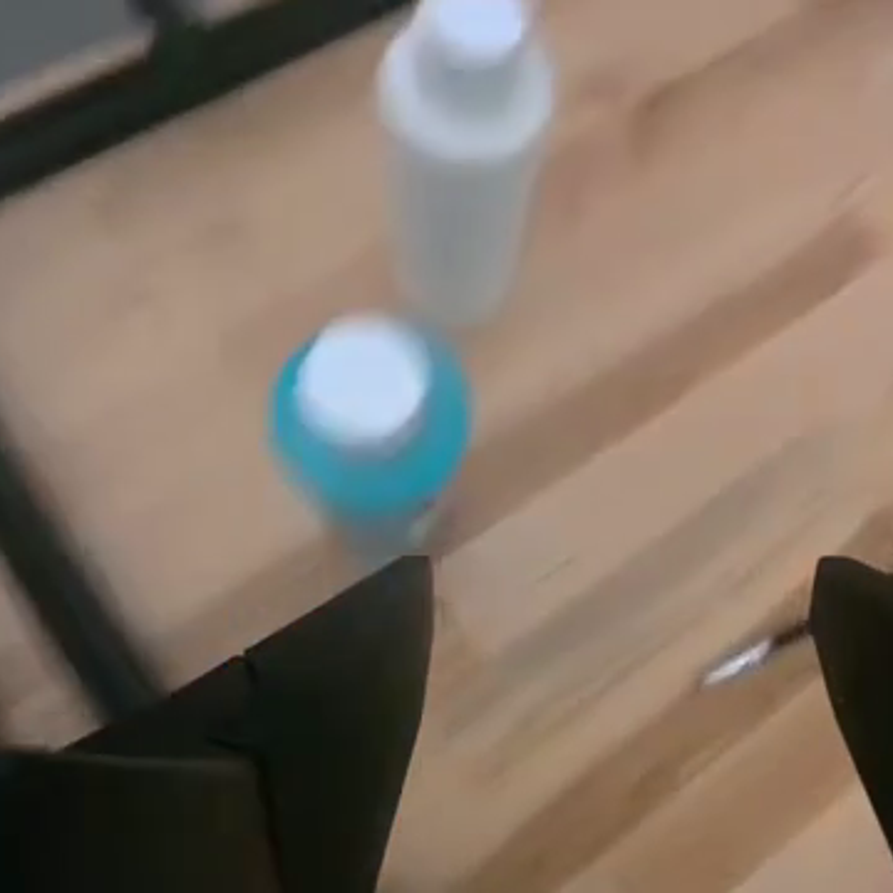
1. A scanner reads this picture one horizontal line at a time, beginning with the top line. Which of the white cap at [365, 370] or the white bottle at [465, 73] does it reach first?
the white bottle
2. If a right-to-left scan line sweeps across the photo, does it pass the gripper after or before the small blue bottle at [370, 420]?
before
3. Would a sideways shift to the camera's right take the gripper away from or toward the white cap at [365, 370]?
away from
